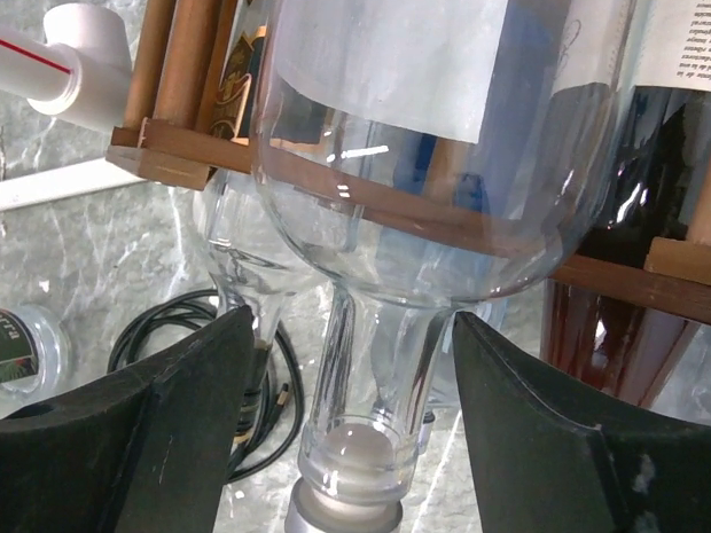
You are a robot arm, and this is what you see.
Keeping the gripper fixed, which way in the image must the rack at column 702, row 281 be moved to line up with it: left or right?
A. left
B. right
A.
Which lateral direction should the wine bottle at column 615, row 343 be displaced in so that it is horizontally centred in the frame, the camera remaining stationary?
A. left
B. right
A.
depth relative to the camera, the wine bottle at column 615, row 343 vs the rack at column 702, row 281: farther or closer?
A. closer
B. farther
B.
